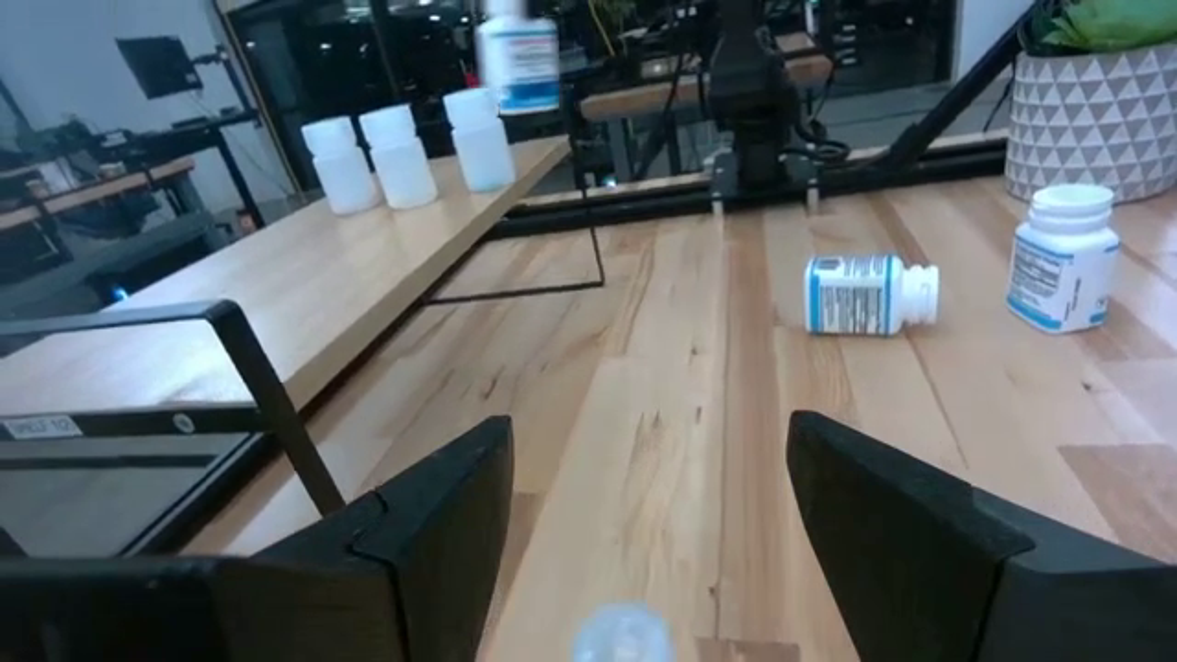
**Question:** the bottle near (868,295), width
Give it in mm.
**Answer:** 53 millimetres.

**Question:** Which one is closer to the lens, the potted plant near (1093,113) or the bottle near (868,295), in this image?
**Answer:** The bottle.

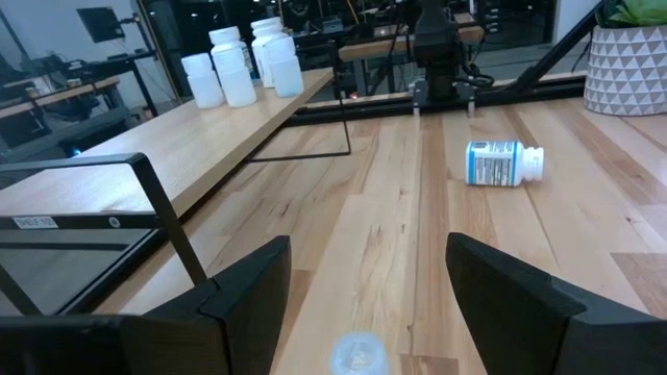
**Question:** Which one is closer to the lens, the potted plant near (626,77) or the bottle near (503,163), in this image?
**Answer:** The bottle.

